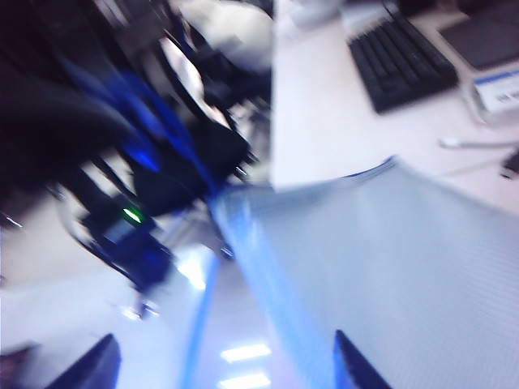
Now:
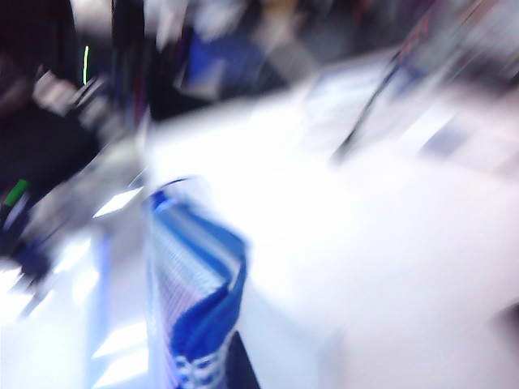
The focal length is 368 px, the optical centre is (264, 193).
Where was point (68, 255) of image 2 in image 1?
[189, 262]
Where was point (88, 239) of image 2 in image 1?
[208, 248]
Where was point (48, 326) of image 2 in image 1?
[161, 330]
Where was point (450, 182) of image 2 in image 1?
out of view
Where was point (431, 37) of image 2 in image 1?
out of view
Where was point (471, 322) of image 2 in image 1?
out of view
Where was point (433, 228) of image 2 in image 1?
out of view
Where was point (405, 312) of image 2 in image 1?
out of view
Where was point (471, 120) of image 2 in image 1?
out of view
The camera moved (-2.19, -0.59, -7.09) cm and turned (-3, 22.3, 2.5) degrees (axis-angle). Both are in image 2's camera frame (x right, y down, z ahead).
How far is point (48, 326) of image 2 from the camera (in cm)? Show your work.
Match in image 1: (161, 330)
Lens distortion: small
With the camera's turn undone = (161, 330) rotated by (3, -22.3, -2.5) degrees = (-11, 343)
Parallax in x = -11 − 48 = -59 px
Pixels from centre = -11 − 264 = -275 px
Depth = (focal length × move right − pixels from centre × move ahead) / parallax = (368 × (-2.19) − (-275) × (-7.09)) / (-59) = (-805.92 − 1949.75) / (-59) = -2755.67 / (-59) = 46.7 cm
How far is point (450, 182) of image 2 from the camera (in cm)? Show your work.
Match in image 1: out of view, so can't triangulate
Estimated depth ≈ 51.2 cm
